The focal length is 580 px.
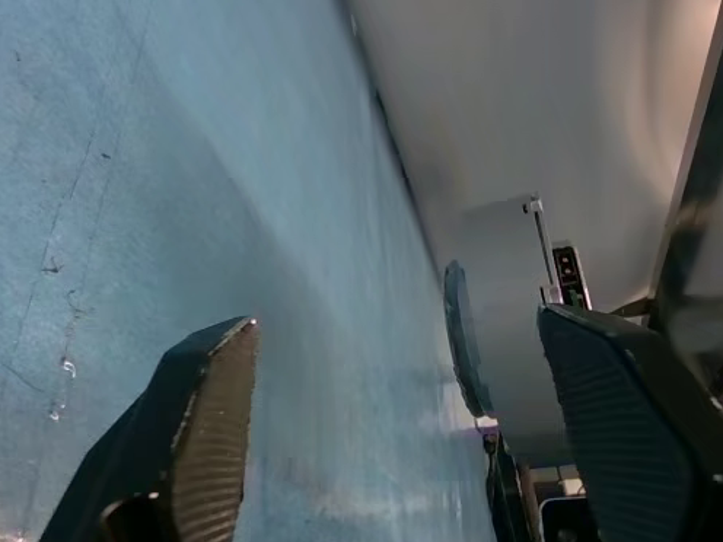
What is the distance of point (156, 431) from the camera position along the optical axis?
70 millimetres

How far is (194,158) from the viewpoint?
181 mm

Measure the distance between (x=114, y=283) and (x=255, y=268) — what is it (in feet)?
0.283

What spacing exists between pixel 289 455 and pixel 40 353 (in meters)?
0.128

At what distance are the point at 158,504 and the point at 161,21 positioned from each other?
0.154 m

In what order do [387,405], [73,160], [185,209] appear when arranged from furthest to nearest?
[387,405]
[185,209]
[73,160]

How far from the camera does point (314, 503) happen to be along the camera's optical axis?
0.234 m

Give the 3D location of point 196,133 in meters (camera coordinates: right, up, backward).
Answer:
(-0.054, 0.045, -0.184)

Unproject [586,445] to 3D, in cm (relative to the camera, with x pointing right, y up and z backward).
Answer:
(3.4, -2.6, -8.8)

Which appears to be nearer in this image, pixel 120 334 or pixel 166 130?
pixel 120 334

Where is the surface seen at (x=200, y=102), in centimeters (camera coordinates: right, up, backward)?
(-5.4, 5.7, -19.1)

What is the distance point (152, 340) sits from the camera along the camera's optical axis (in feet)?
0.473

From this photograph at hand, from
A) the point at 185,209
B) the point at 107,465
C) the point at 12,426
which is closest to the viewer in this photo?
the point at 107,465

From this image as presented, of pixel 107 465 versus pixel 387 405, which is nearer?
pixel 107 465

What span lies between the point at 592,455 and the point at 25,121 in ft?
0.391

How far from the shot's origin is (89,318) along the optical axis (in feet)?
0.401

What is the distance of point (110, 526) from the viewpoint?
62mm

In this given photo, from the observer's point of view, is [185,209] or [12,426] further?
[185,209]

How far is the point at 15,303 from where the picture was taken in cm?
10.3

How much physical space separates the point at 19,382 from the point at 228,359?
1.66 inches

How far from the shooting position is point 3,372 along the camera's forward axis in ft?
0.322

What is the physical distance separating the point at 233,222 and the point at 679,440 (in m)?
0.164

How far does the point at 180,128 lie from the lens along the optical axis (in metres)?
0.174
